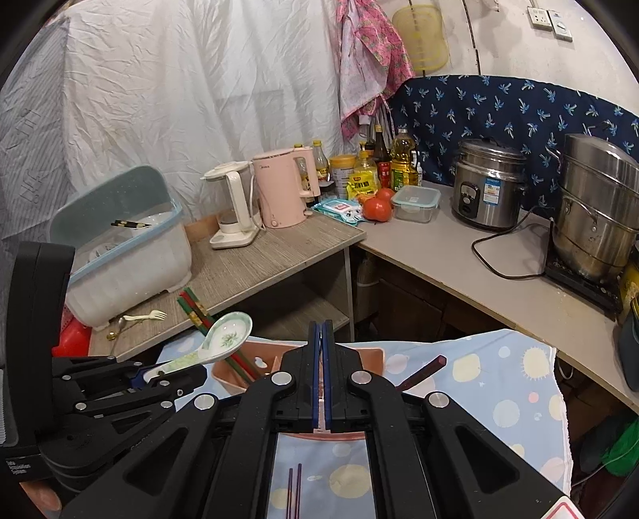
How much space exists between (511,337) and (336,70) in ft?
3.564

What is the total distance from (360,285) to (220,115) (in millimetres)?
766

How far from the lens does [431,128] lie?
89.8 cm

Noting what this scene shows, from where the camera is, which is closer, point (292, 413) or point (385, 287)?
point (292, 413)

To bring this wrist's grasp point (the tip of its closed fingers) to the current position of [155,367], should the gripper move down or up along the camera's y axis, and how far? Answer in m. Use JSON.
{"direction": "down", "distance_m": 0.037}

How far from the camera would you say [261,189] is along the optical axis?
2.294ft

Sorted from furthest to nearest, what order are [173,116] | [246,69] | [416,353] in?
1. [246,69]
2. [173,116]
3. [416,353]

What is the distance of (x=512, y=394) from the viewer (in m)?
0.258

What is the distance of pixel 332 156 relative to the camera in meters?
0.958

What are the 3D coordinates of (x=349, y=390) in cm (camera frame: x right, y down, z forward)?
(0.9, 4.0, 7.5)

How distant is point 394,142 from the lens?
800mm

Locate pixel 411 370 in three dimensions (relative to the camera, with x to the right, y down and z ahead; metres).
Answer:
(0.143, 0.163, 0.353)

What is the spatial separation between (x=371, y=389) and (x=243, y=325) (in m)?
0.174

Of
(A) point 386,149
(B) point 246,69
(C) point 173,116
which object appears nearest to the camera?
(C) point 173,116

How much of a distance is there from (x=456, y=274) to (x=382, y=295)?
412 mm

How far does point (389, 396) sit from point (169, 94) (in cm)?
84.8

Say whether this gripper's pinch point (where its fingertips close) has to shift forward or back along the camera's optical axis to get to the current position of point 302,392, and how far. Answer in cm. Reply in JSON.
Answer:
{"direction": "back", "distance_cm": 5.4}

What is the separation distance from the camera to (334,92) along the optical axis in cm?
82.8

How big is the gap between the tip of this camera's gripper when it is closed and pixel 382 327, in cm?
93.7

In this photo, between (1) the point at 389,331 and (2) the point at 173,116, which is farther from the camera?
(1) the point at 389,331

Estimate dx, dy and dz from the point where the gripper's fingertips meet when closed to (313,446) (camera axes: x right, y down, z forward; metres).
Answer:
(-0.013, 0.213, 0.152)

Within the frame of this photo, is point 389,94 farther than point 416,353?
Yes

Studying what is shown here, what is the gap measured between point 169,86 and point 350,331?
1.057 metres

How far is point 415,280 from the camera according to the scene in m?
0.731

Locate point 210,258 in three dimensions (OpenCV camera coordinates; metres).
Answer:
(-0.318, -0.030, 0.659)

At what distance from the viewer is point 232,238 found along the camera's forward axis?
685mm

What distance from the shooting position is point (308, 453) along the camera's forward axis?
0.897 feet
